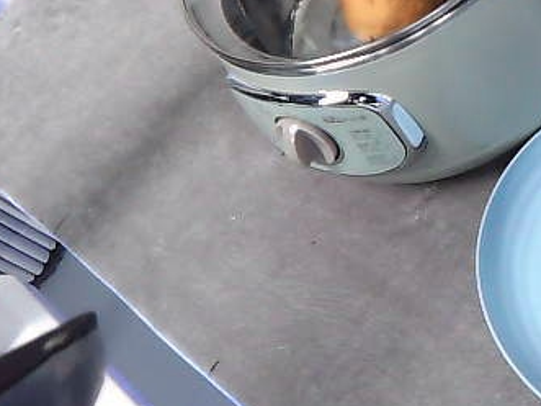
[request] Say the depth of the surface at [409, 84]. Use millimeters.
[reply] 356 millimeters.
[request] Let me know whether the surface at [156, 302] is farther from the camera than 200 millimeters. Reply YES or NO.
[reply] YES.
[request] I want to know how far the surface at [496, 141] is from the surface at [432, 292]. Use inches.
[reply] 3.7 inches.
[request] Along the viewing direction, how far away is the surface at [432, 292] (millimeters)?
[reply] 421 millimeters.
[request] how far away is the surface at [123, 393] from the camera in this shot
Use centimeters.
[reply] 52.2 centimeters.
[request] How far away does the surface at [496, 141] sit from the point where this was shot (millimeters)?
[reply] 397 millimeters.
